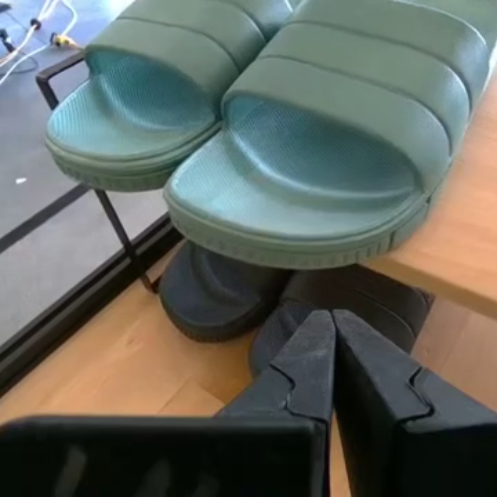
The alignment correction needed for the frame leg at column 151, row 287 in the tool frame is 0.12 meters to the left and 0.10 meters down.
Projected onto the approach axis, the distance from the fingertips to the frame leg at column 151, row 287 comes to 0.24 meters.
